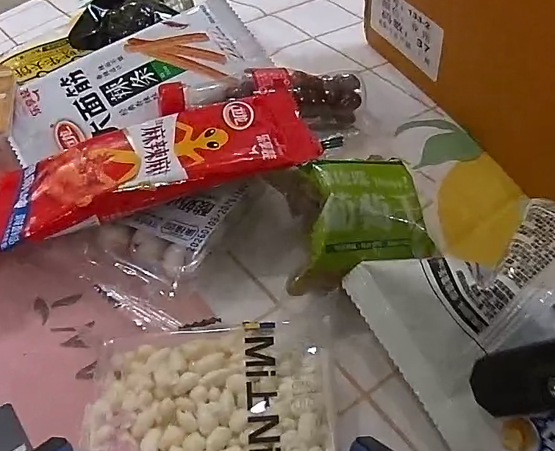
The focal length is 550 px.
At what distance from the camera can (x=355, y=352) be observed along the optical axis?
7.52 inches

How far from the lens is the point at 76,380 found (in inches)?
7.24

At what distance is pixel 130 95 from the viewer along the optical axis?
0.849 ft

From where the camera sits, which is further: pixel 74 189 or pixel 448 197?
pixel 448 197

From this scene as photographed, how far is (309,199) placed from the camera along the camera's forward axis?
20.1cm

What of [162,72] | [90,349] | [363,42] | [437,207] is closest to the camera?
[90,349]

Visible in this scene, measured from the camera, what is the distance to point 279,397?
0.507 ft

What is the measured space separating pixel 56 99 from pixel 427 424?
21.9 centimetres

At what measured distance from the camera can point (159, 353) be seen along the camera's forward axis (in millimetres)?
166

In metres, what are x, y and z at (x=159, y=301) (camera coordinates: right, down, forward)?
(-0.046, 0.029, 0.207)

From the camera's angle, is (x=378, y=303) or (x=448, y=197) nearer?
(x=378, y=303)

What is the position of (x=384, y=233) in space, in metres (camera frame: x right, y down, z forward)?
(0.037, 0.002, 0.189)

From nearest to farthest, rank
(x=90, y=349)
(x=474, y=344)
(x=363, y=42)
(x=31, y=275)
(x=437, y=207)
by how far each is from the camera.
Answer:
(x=474, y=344), (x=90, y=349), (x=31, y=275), (x=437, y=207), (x=363, y=42)

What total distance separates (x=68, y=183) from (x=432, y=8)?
19.9 centimetres

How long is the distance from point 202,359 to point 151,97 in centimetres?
14.8

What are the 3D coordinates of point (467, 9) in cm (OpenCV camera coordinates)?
(9.2, -10.6, 23.9)

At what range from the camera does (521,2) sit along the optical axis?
205 millimetres

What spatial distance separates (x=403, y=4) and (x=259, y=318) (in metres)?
0.198

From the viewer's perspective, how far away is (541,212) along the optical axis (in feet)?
0.540

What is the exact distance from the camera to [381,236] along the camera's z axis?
0.189 meters

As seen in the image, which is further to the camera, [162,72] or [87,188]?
[162,72]

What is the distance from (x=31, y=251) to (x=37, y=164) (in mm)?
40

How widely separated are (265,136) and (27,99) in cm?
12.6
